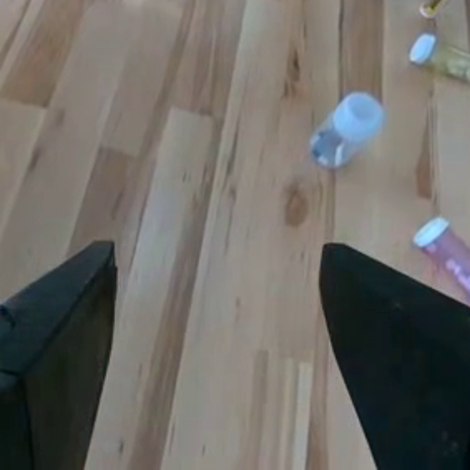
Query: On the horizontal interval spanning the centers of the small white-capped bottle located at 351,127 and the cap located at 435,226, which end, right or left, is the small white-capped bottle located at 351,127 at?
Result: left
Query: To slide the cap located at 435,226 toward the centre of the photo, which side of it should I push, right or left?
Result: right
Query: Going from the top of the image toward the bottom, which do you get to later: the cap located at 435,226 or the small white-capped bottle located at 351,127?
Result: the cap
Query: Should a rope on the small white-capped bottle located at 351,127 be pulled rightwards to centre it in the frame?
Result: no
